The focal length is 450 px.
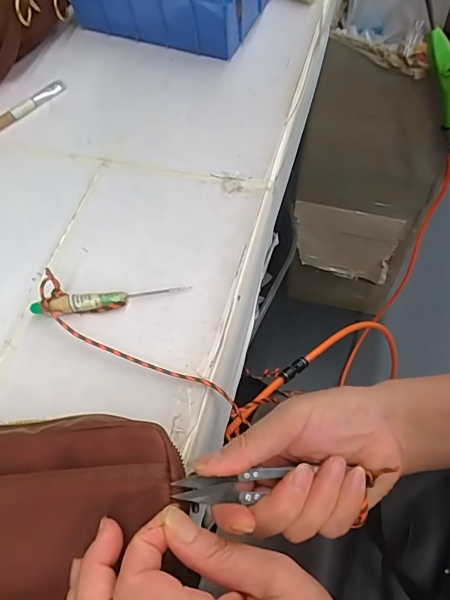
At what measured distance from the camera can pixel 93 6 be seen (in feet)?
1.710

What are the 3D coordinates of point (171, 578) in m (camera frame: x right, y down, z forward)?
(-0.023, 0.123, 0.190)

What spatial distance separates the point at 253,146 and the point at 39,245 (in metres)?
0.209

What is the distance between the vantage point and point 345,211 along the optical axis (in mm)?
869

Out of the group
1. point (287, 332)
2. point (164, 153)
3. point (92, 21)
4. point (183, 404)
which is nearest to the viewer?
point (183, 404)

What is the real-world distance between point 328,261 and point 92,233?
638mm

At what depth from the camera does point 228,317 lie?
341 millimetres

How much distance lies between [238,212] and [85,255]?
13.1 centimetres

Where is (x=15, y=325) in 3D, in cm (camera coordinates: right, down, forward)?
(-15.8, 2.2, 35.9)

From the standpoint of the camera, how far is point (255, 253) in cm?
37.1

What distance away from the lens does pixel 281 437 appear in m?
0.231

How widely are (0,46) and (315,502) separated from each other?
0.510 metres

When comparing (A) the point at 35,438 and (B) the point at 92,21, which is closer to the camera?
(A) the point at 35,438

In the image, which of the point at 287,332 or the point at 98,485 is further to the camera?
the point at 287,332

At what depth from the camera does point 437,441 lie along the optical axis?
25.6 centimetres

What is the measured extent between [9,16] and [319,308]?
0.895 m

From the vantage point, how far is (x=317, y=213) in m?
0.889

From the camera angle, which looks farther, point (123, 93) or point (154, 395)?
point (123, 93)

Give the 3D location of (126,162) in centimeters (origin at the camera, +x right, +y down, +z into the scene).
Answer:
(-8.9, -12.4, 43.9)

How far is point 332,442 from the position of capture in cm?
22.9

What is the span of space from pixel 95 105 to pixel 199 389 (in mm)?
326

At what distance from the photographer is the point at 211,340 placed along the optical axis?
33.1 centimetres

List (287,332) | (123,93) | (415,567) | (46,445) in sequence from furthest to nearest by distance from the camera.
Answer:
(287,332) > (123,93) > (415,567) > (46,445)
